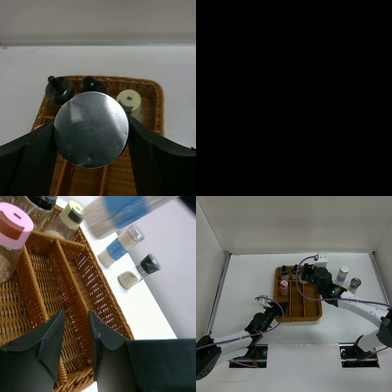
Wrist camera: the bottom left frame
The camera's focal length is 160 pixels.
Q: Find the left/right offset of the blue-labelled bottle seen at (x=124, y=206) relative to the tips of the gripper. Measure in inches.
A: 2.5 inches to the right.
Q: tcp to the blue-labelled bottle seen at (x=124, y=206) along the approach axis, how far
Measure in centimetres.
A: 14.2 centimetres.
